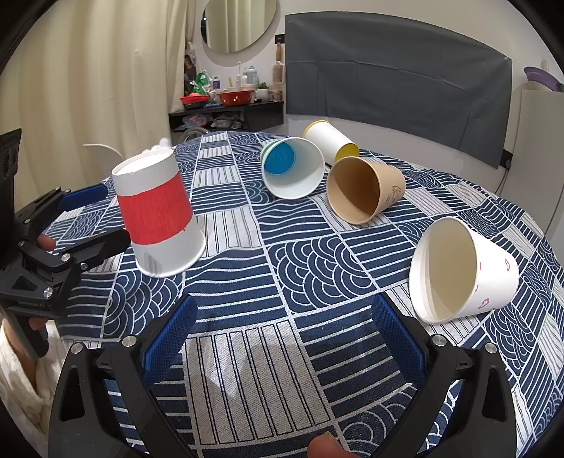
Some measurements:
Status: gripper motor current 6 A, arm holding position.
Q1. Answer this for the image: the spot seen at x=330, y=144 closer to the camera than the spot at x=363, y=288?
A1. no

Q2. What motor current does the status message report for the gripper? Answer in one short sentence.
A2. The gripper motor current is 6 A.

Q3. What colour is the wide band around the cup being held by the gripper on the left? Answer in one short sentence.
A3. The band is red.

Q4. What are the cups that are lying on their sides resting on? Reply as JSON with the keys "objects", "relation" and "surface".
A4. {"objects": "cups", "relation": "on", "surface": "patterned cloth"}

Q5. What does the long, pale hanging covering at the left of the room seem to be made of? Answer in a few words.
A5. Cream-coloured fabric

Q6. So how far away from us is the brown cup seen at x=363, y=190 in this picture (centimeters)?
A6. 25.3 centimeters

